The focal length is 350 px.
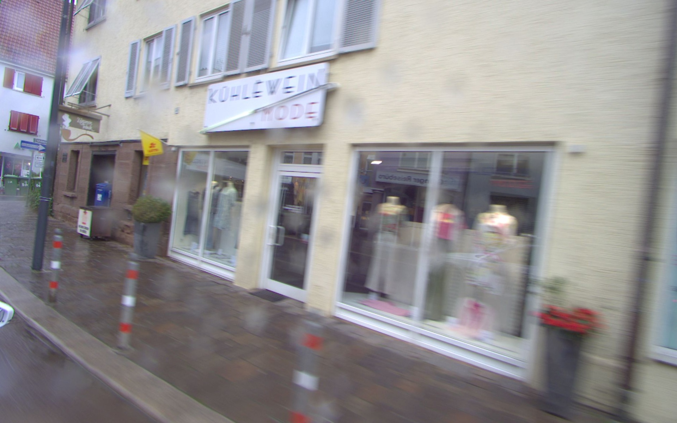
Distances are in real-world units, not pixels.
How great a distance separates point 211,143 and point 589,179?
617 cm

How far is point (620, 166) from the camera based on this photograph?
10.3 feet

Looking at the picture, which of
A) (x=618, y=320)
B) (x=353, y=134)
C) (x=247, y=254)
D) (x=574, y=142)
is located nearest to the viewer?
(x=618, y=320)

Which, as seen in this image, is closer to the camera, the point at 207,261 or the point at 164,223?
the point at 207,261

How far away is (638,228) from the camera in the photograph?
3029mm

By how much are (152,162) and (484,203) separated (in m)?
9.82

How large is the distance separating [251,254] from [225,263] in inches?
41.9

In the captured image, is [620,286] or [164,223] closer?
[620,286]

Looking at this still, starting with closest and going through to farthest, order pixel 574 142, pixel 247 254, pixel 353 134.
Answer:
1. pixel 574 142
2. pixel 353 134
3. pixel 247 254

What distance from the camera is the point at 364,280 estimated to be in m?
8.42

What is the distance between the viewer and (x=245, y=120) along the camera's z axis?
238 inches

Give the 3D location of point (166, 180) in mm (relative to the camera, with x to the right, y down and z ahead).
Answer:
(-3928, -879, 7892)

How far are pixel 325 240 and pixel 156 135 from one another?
5760 mm

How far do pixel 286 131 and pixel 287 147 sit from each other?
0.83 ft

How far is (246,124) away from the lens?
5998 millimetres

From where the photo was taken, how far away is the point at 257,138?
6080mm

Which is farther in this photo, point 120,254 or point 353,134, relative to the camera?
point 120,254

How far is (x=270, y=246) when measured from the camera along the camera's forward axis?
5.91 meters

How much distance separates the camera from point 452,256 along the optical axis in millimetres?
4750

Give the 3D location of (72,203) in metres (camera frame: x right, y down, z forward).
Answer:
(-8.79, -0.55, 11.43)

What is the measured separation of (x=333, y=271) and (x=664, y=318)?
11.4 ft

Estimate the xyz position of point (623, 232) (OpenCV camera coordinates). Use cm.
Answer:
(252, 10, 310)

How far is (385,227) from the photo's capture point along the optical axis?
5052 millimetres
